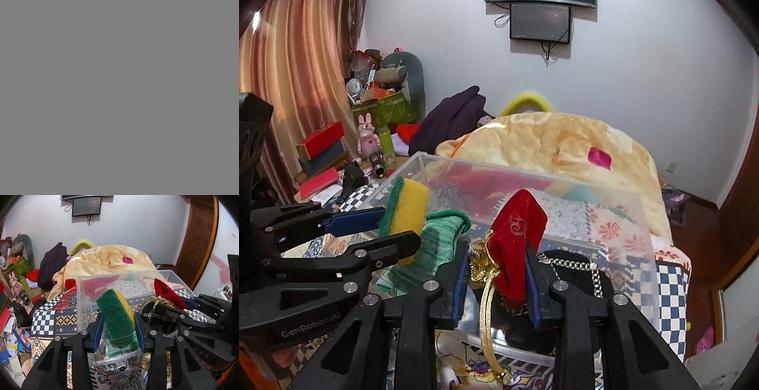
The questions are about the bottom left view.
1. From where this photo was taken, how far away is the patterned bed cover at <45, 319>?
The depth is 6.7 inches.
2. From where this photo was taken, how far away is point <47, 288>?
The depth is 22.2 inches.
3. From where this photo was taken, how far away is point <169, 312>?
The depth is 4.3 inches.
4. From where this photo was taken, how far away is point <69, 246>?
The depth is 44.7 inches.
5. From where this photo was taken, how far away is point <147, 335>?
The depth is 3.0 inches.
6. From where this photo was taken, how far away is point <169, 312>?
The depth is 4.3 inches.
